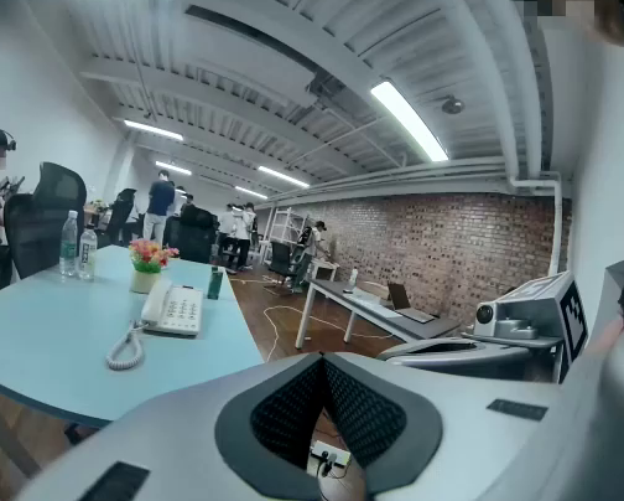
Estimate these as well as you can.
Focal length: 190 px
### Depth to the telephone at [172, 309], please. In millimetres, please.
About 453 mm.

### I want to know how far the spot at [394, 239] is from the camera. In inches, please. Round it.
About 119 in.

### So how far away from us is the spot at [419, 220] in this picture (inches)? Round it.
About 107 in.

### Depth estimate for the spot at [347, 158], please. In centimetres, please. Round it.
About 350 cm.

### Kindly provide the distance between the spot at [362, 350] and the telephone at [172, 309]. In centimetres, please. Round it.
About 206 cm.

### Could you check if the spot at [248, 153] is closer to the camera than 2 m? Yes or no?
No.

